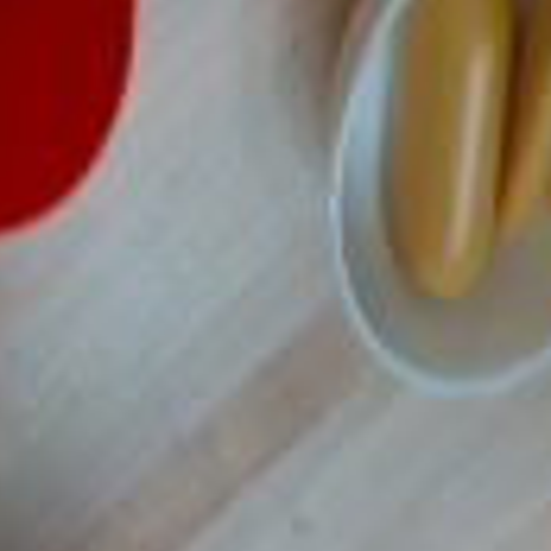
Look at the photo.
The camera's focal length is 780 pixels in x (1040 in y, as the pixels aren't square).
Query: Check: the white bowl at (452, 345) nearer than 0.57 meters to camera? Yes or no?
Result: Yes
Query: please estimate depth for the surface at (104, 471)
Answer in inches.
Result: 12.4
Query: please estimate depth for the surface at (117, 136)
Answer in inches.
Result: 10.4
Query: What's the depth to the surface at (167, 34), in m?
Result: 0.253
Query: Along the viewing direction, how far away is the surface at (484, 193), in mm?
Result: 262
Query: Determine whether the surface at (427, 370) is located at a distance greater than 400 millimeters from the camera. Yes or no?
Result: No
